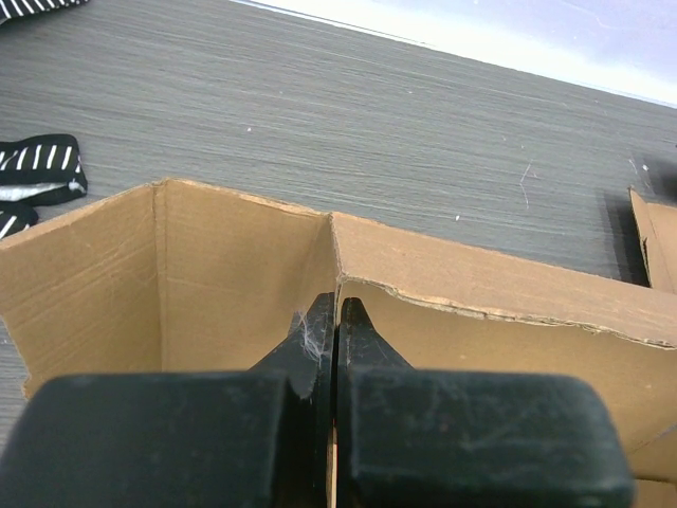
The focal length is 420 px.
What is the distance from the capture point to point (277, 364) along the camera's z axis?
0.087 metres

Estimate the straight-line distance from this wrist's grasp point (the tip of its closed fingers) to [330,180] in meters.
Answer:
0.227

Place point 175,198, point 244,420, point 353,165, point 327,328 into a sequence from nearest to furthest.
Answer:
point 244,420 < point 327,328 < point 175,198 < point 353,165

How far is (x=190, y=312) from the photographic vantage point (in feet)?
0.631

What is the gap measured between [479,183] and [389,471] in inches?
15.68

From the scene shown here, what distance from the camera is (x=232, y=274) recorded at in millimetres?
182

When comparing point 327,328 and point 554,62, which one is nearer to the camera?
point 327,328

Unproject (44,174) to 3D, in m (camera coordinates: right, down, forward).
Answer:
(-0.209, -0.058, 0.291)

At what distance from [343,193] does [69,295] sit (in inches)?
9.69

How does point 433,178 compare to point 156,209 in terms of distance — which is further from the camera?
point 433,178

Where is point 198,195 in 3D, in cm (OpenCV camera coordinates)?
(-5.5, -2.4, 16.1)

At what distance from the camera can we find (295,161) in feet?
1.183

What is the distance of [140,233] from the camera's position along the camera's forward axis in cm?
16.3

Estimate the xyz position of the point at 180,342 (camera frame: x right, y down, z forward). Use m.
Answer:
(-0.078, 0.042, 0.202)

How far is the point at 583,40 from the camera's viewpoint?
0.469m

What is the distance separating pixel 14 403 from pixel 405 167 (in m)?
0.339

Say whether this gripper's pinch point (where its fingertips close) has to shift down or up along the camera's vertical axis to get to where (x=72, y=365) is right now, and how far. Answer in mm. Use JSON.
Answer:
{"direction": "down", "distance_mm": 25}

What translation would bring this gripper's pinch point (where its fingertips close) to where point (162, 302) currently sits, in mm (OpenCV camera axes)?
(-78, 4, 38)

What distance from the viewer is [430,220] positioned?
1.209 ft

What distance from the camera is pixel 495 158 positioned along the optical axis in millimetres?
416

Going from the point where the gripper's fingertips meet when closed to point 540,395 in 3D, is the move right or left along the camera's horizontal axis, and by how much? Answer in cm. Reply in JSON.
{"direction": "right", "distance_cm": 1.9}

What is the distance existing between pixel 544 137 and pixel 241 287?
39.6 cm

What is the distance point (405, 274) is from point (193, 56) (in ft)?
1.154

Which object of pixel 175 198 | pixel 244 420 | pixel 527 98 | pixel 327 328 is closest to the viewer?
pixel 244 420

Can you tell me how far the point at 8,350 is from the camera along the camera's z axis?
259 mm

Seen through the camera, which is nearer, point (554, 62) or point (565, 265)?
point (565, 265)
